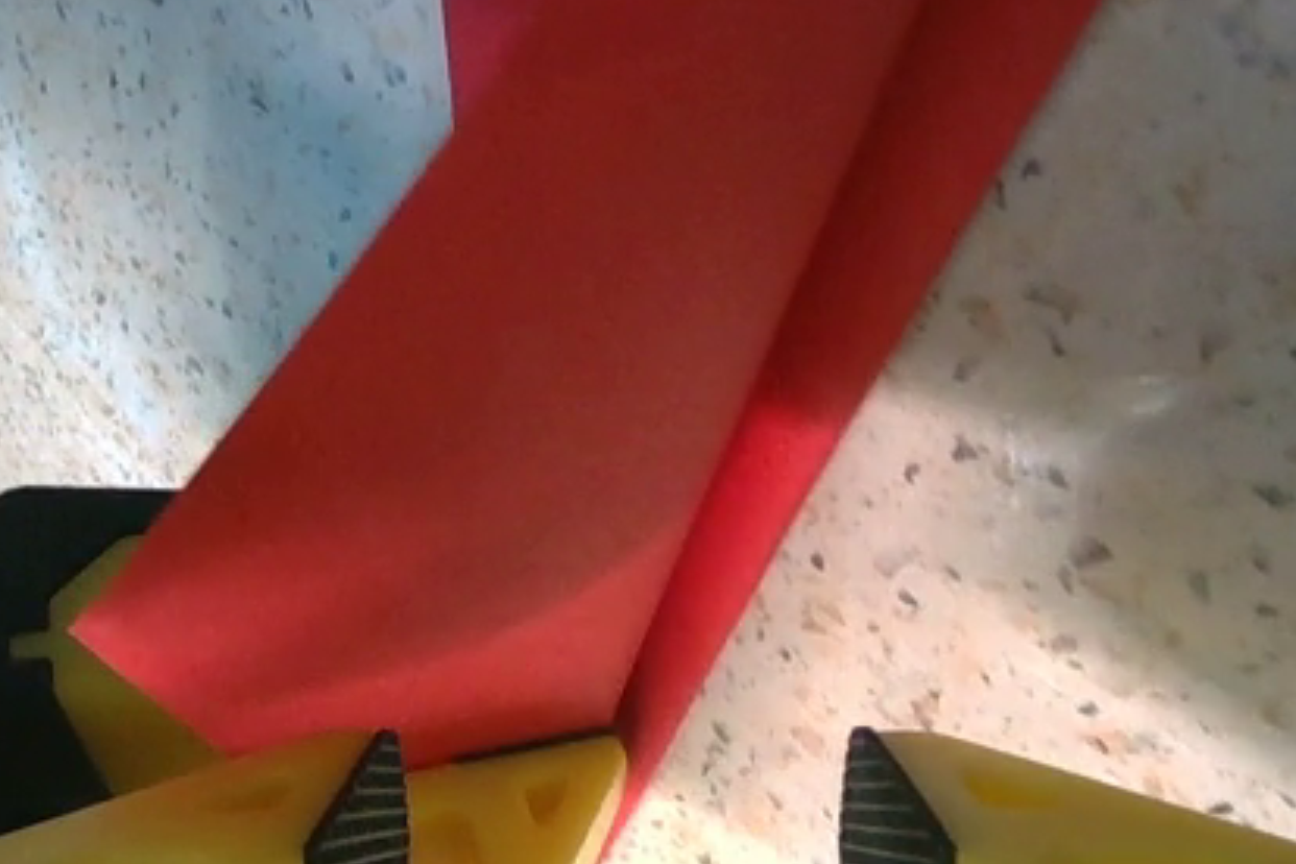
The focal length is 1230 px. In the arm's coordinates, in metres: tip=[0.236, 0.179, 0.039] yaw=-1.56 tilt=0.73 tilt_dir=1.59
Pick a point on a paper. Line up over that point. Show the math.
Paper: pixel (756, 45)
Spot straight below the gripper: (863, 581)
Error right in the picture: about -0.006 m
Error up in the picture: about 0.052 m
Picture right, in the arm's axes = (cos(yaw), sin(yaw)) = (cos(-1.56), sin(-1.56)) = (0.011, -1.000)
Picture up, in the arm's axes = (-sin(yaw), cos(yaw)) = (1.000, 0.011)
Move = error right * picture right + error up * picture up = -0.006 * (0.011, -1.000) + 0.052 * (1.000, 0.011) = (0.052, 0.007) m
Goal = tip + move = (0.236, 0.179) + (0.052, 0.007) = (0.288, 0.186) m
Length of the move = sqrt(0.052^2 + 0.007^2) = 0.052 m
Lined up already (within 0.02 m)? 0.052 >= 0.02, so no
